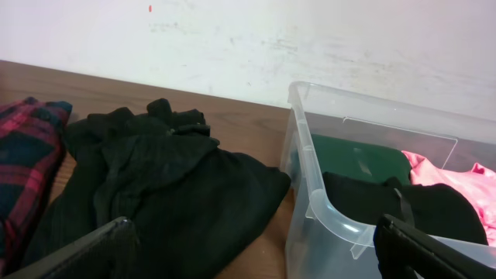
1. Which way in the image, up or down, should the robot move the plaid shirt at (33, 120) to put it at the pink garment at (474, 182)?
Down
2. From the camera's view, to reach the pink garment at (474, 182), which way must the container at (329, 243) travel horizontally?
Right
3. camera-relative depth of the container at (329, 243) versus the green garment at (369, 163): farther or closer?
Closer
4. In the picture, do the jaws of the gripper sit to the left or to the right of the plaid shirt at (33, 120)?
Right
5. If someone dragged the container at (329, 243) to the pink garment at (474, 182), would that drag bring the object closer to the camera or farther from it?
Farther
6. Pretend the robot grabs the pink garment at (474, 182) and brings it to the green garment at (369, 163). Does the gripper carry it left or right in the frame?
Left
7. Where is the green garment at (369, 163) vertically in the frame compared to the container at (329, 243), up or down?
Up
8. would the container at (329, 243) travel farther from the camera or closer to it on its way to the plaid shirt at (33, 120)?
Farther
